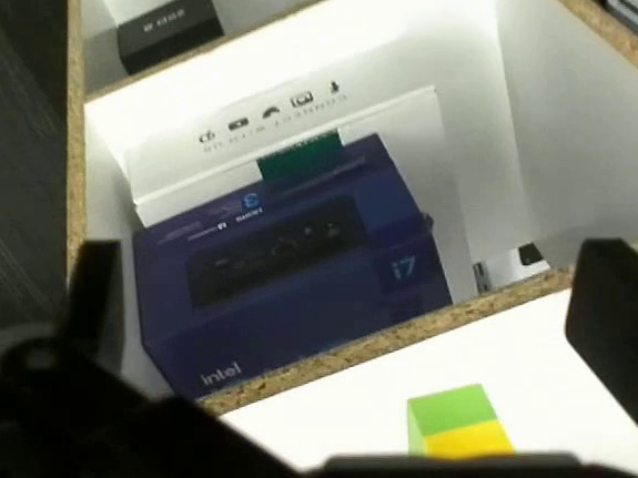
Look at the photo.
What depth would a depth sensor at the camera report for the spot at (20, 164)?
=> Close to 1255 mm.
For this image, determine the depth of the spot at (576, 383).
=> Maybe 393 mm.
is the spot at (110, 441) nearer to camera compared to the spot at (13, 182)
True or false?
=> True.
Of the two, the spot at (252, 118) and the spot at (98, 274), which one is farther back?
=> I'd go with the spot at (252, 118).
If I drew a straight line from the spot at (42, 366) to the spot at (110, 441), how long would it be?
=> Looks like 25 mm.
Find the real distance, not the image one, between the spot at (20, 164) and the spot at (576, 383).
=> I'd say 1063 mm.
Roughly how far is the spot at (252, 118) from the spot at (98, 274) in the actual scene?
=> Best guess: 476 mm.
